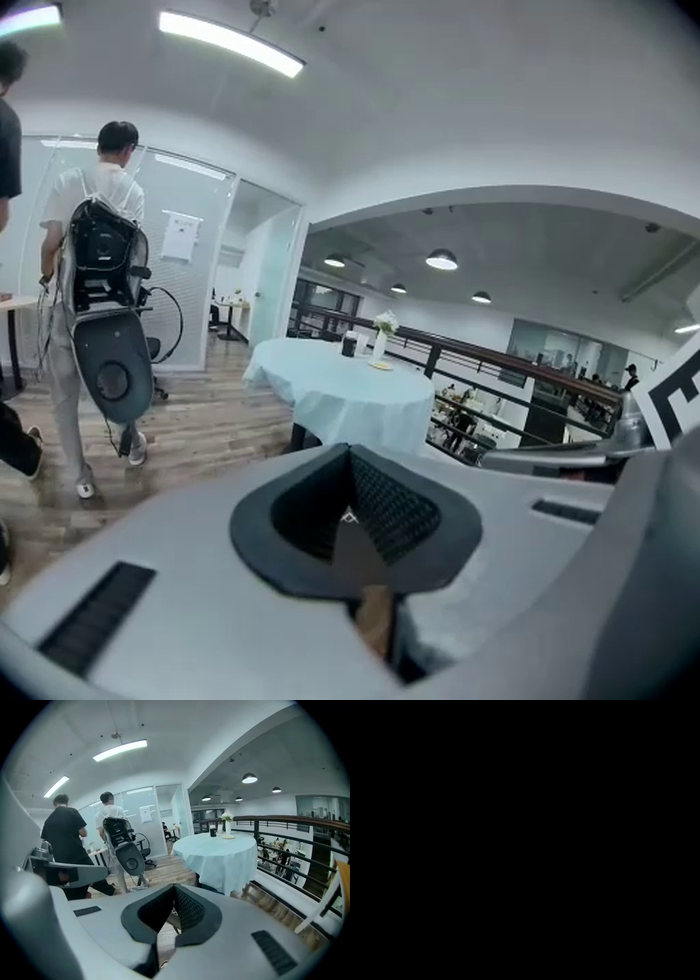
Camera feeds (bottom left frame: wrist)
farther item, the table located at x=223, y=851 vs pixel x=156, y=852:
Pixel x=156, y=852.
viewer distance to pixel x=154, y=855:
2.71 m.
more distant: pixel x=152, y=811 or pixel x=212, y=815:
Pixel x=212, y=815.
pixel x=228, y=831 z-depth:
1.06 m.
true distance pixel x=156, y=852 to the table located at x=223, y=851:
2.36 m.
